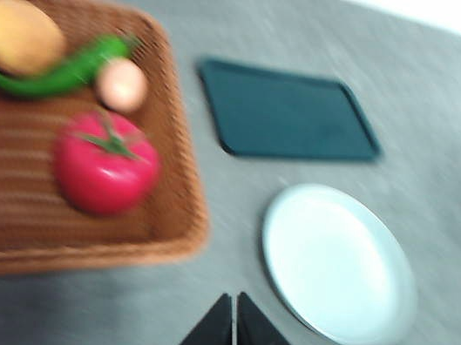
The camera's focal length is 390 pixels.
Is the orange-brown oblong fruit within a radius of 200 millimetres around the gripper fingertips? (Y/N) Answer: N.
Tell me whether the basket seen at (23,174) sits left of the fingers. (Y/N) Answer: Y.
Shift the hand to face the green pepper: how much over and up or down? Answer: 168 millimetres to the left, then 59 millimetres up.
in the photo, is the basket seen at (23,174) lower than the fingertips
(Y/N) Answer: N.
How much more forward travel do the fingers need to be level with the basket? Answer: 223 millimetres.
